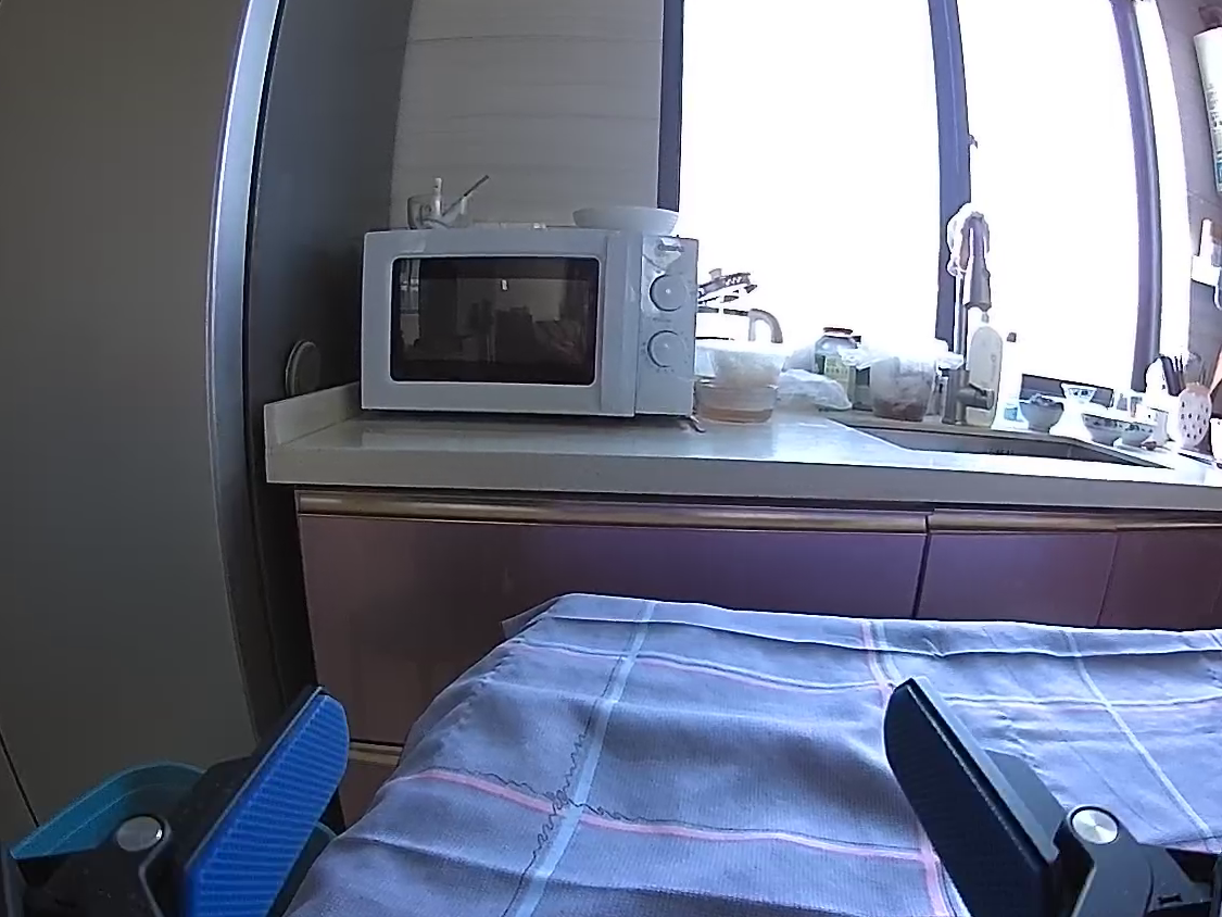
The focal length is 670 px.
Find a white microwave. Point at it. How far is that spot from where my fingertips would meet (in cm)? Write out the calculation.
Where the fingertips would meet: pixel (614, 675), depth ≈ 13.1 cm
White microwave: pixel (471, 319), depth ≈ 82.8 cm
Ahead = object depth - fingertip depth = 82.8 - 13.1 = 69.7 cm
Right of the fingertips ≈ -18.4 cm
Down from the fingertips ≈ -26.7 cm
Total distance = sqrt(ahead^2 + right^2 + down^2) = sqrt(69.7^2 + (-18.4)^2 + (-26.7)^2) = 76.9 cm
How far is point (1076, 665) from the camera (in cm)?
39.0
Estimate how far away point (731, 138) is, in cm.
120.1
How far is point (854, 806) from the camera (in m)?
0.272
